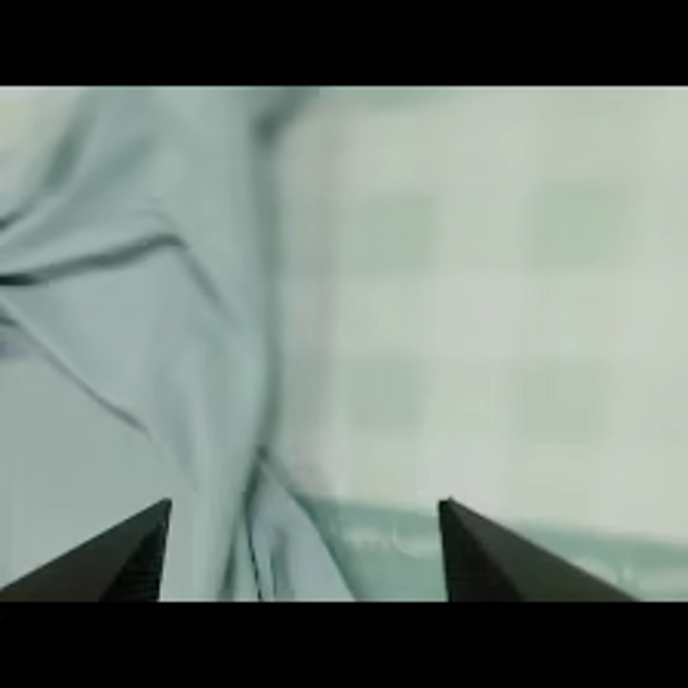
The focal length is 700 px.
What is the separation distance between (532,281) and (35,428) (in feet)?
1.091

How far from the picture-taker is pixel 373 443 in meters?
0.361

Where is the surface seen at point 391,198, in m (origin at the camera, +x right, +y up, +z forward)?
(0.044, 0.088, 0.336)

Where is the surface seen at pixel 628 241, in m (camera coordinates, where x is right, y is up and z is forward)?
(0.135, 0.058, 0.290)

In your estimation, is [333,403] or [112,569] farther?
[333,403]

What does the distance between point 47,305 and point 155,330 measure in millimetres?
79

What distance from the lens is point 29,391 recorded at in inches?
18.49

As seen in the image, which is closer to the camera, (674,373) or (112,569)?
(112,569)

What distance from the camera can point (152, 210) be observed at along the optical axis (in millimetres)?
398

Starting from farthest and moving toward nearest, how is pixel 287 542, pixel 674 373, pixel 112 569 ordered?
1. pixel 287 542
2. pixel 674 373
3. pixel 112 569

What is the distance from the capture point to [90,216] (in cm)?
41.4

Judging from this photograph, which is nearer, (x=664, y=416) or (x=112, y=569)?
(x=112, y=569)

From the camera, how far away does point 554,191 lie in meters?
0.299

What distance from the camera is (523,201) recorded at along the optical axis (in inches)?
12.12

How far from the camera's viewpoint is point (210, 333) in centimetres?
40.0

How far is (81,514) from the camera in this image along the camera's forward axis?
0.470 metres

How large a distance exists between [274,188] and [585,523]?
0.727 ft

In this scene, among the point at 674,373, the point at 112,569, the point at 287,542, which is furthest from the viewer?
the point at 287,542

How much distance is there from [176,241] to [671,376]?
25.9 cm

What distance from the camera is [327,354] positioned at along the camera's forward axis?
14.41 inches

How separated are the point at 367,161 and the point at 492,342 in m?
0.106

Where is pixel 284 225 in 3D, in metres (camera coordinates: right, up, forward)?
(-0.008, 0.082, 0.367)

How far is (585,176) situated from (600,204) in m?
0.013
